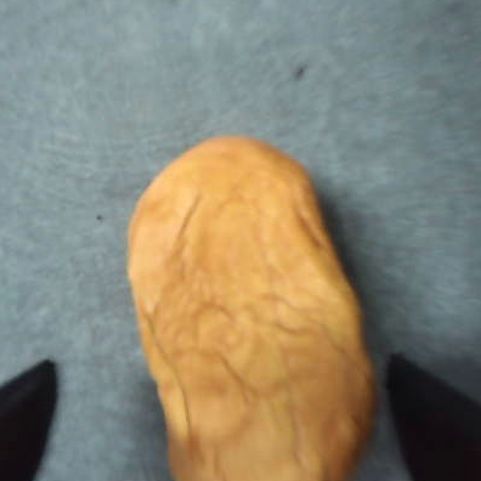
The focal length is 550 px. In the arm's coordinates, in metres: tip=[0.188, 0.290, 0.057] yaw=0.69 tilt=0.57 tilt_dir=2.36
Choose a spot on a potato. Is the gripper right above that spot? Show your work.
Potato: pixel (248, 310)
Where the gripper would land: (225, 376)
Error right in the image ~ 0.005 m
Error up in the image ~ 0.014 m
Image right, in the arm's axes = (cos(yaw), sin(yaw)) = (cos(0.69), sin(0.69)) = (0.771, 0.637)
Image up, in the arm's axes = (-sin(yaw), cos(yaw)) = (-0.637, 0.771)
Move = error right * image right + error up * image up = 0.005 * (0.771, 0.637) + 0.014 * (-0.637, 0.771) = (-0.005, 0.014) m
New position = tip + move = (0.188, 0.290) + (-0.005, 0.014) = (0.183, 0.304) m
Distance to move = sqrt((-0.005)**2 + 0.014**2) = 0.015 m
Lined up (within 0.02 m)? 0.015 < 0.02, so yes
